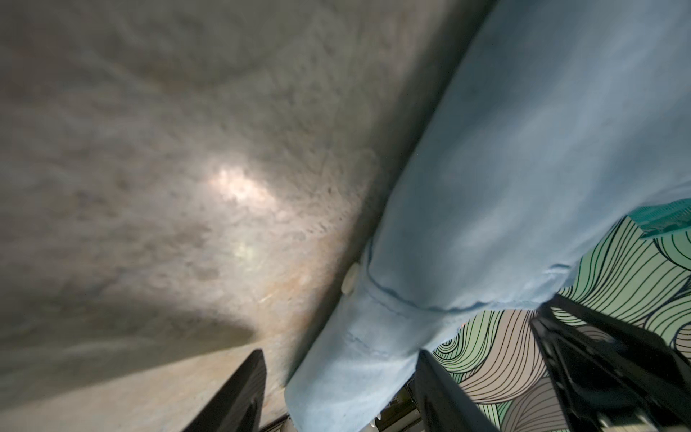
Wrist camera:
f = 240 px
Query: In this wrist-cam shot, is the blue cloth at (555, 143) on the left or the right side of the fingers?
A: right
B: left
Result: A
Query: In the camera's picture, would you move the gripper up or down to point at the blue cloth at (555, 143)?
A: up
B: down
Result: A
